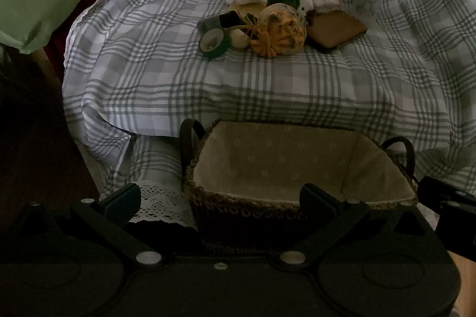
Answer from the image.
Not the length, the width: how wide is the green tape roll located at (215, 42)?
(1) 10.9 cm
(2) 7.1 cm
(3) 16.6 cm
(4) 4.7 cm

(4)

what is distance of the green tape roll located at (215, 42) to the camera
(1) 293.5 cm
(2) 142.9 cm
(3) 33.9 cm
(4) 69.5 cm

(3)

Can you estimate how far the green tape roll located at (215, 42) is from the brown case located at (330, 31)?
(1) 20.4 cm
(2) 37.6 cm

(1)

